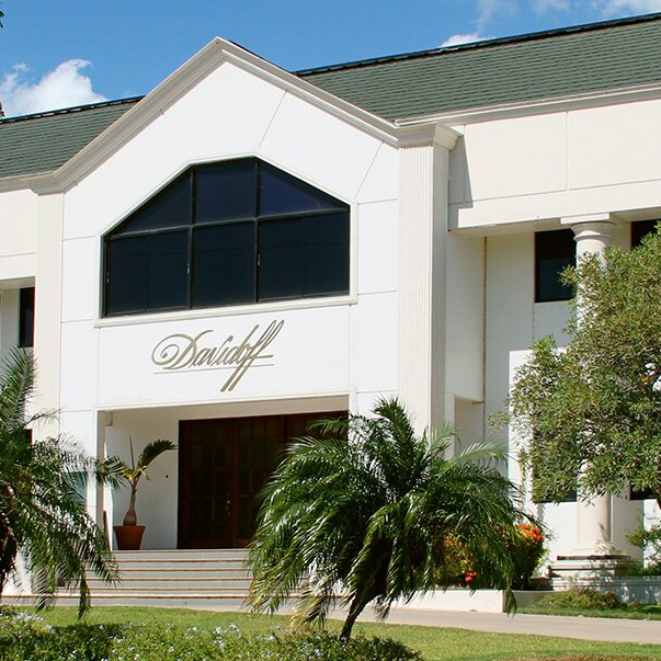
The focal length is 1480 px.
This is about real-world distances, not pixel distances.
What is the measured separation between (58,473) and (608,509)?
42.3 ft

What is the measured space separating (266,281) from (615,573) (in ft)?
26.9

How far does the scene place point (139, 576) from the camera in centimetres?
2655

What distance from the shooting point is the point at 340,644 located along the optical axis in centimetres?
1359

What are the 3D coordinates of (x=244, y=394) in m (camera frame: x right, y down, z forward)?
(-1.58, 1.17, 27.24)

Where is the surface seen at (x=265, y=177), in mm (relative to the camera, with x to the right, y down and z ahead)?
(-1210, -2865, 27632)

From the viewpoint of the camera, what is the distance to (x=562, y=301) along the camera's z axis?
26.7 meters

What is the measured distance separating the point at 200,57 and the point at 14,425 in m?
14.5

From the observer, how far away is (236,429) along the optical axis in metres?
29.5

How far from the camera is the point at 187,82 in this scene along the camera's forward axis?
28472 mm

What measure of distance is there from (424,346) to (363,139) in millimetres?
4029

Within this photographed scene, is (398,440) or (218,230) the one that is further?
(218,230)

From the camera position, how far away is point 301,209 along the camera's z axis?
27.2m

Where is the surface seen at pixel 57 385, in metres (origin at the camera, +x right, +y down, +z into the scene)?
(-5.35, 1.07, 28.75)

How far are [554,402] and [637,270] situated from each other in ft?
7.57

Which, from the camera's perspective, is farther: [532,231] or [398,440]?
[532,231]

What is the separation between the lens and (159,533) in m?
29.6

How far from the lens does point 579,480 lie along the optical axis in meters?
21.6

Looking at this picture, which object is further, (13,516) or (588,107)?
(588,107)

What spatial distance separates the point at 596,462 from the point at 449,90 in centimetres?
1091

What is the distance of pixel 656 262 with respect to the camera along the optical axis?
2150 cm
